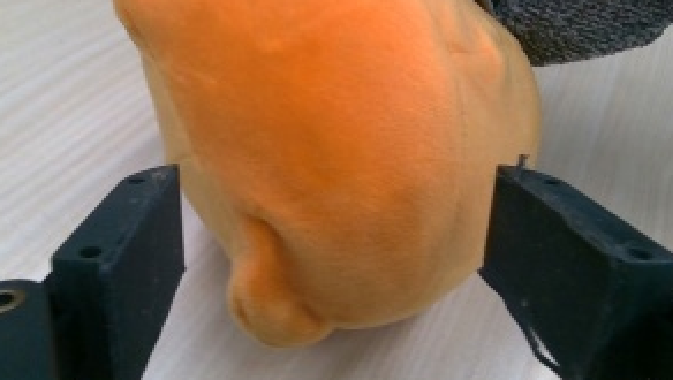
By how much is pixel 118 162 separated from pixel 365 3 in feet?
0.479

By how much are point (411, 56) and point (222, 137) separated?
48 mm

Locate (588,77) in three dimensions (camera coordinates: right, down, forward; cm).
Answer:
(15.0, -6.8, 31.1)

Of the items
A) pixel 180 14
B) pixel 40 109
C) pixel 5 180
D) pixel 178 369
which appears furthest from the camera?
pixel 40 109

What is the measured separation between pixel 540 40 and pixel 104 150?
0.184m

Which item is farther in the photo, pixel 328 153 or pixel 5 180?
pixel 5 180

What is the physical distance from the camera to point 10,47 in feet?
0.853

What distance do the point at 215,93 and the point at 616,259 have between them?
0.088 m

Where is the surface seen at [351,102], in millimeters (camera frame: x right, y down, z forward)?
(3, -20, 115)

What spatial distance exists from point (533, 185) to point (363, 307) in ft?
0.178

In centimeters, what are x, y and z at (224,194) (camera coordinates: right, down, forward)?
(-2.7, 0.1, 11.9)

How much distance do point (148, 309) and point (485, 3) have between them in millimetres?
141

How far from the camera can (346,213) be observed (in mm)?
117

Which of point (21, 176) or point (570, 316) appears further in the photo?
point (21, 176)

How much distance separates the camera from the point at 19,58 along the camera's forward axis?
9.99 inches

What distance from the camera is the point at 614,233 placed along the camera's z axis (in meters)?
0.076

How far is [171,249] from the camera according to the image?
0.089m

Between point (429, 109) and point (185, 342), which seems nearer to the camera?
point (429, 109)

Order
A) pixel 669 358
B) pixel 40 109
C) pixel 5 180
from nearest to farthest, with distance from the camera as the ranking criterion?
pixel 669 358 < pixel 5 180 < pixel 40 109

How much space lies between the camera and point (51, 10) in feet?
0.954

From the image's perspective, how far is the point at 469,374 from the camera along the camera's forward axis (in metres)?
0.171

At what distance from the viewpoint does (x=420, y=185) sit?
4.60 inches

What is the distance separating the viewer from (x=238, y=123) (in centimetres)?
11.8
